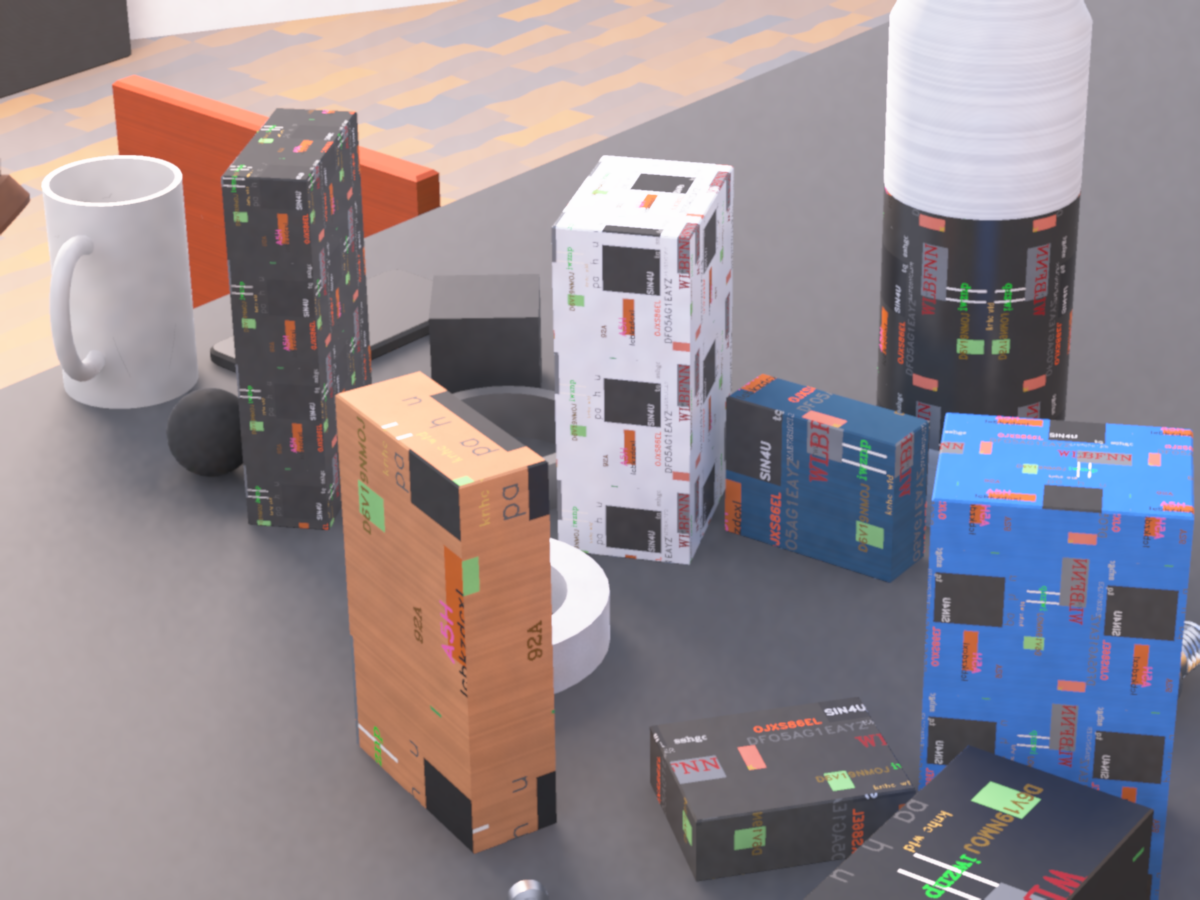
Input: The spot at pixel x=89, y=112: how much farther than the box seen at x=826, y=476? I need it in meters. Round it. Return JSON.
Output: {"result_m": 2.9}
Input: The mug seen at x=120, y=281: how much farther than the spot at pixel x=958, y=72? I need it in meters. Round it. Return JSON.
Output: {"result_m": 0.2}
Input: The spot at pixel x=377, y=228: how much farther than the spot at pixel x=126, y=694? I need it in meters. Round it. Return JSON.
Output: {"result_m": 1.5}
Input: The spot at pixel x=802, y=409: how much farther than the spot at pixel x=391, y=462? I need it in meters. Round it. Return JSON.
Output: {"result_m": 0.2}
